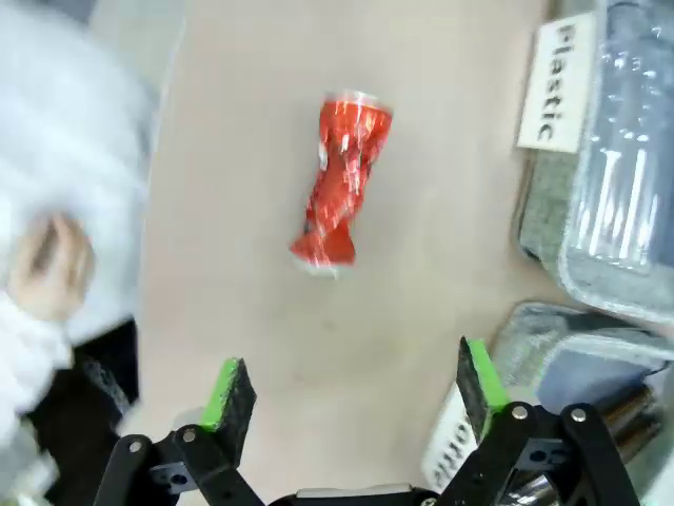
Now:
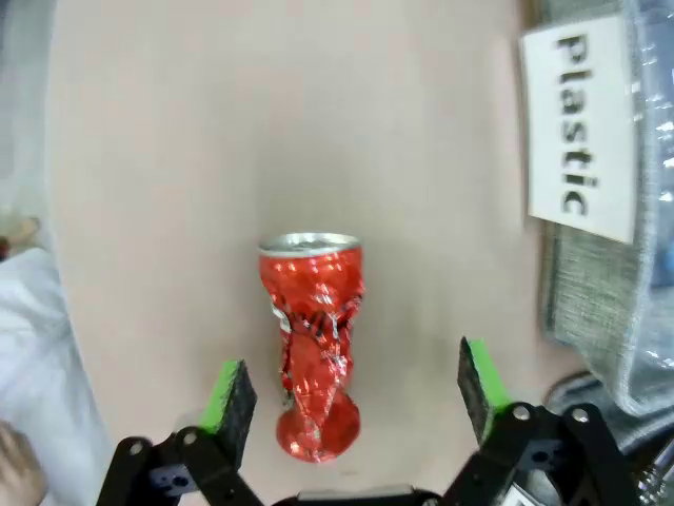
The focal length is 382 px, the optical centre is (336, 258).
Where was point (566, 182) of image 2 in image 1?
[543, 119]
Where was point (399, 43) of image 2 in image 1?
[449, 11]
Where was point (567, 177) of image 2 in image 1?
[544, 115]
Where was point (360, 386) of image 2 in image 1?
[363, 240]
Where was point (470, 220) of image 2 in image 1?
[472, 137]
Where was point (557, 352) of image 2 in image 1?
[525, 267]
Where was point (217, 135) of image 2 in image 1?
[314, 36]
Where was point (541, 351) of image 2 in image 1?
[512, 263]
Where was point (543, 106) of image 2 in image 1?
[540, 71]
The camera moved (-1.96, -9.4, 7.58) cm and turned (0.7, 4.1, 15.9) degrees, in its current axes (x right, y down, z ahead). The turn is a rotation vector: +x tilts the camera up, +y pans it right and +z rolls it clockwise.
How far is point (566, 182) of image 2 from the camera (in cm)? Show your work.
Match in image 1: (543, 119)
Lens distortion: too large to triangulate
Depth by eye ≈ 17.5 cm
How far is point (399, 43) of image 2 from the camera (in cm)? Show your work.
Match in image 1: (449, 11)
Lens distortion: too large to triangulate
Depth by eye ≈ 18.9 cm
